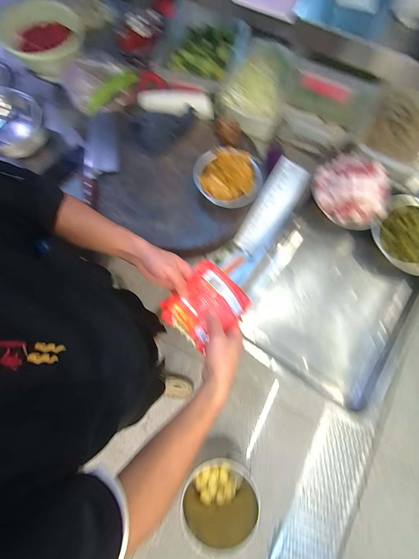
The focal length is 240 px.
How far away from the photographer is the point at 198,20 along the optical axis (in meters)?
0.814

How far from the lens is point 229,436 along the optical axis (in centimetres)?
135.7

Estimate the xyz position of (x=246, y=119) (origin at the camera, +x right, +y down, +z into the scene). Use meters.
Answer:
(0.111, -0.479, 0.708)

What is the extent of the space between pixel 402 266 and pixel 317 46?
1.769 feet

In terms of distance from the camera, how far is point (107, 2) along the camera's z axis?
84.9cm

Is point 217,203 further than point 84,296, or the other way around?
point 217,203

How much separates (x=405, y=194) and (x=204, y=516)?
1.595 m

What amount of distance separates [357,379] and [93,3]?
145.9 centimetres

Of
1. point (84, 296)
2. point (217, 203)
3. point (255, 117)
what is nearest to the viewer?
point (84, 296)

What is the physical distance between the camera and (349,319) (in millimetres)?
618

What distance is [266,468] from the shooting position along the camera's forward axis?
55.20 inches

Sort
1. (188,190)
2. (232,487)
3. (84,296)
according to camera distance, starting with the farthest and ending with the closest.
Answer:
1. (232,487)
2. (188,190)
3. (84,296)

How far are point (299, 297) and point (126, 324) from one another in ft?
1.432

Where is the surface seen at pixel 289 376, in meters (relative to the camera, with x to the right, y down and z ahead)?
(0.194, 0.235, 0.572)

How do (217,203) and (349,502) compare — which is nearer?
(217,203)

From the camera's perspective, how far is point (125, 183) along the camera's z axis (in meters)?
0.635

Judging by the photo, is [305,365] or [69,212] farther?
[305,365]

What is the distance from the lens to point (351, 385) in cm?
56.5

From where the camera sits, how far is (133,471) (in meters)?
0.306

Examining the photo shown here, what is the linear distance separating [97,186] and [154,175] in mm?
151

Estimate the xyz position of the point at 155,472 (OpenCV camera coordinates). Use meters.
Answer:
(-0.069, 0.247, 0.303)

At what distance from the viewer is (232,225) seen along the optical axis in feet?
1.999

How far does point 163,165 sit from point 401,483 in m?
2.015
